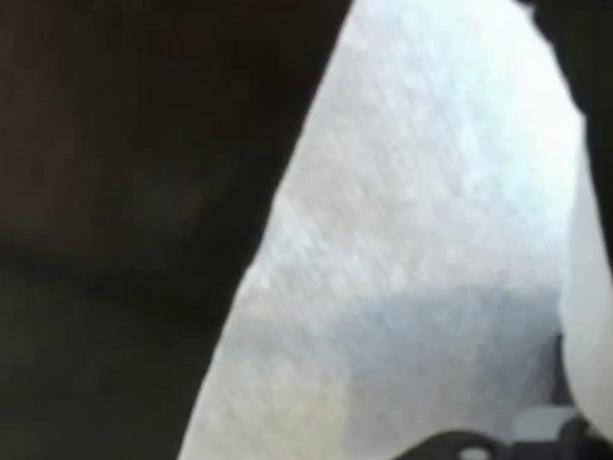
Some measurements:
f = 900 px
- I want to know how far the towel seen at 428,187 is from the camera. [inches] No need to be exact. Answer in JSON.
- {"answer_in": 6}
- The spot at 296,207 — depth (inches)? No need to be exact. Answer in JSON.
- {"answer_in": 6}
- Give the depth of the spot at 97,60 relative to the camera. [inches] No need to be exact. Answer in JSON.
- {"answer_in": 5}
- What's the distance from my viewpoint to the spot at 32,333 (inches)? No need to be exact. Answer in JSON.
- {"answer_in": 6}
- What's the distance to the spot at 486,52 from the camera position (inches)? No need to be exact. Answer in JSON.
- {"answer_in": 6}
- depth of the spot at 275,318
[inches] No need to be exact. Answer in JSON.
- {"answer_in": 6}
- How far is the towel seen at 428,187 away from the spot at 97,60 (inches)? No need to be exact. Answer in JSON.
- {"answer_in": 2}
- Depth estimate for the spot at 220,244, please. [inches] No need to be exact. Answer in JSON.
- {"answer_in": 6}
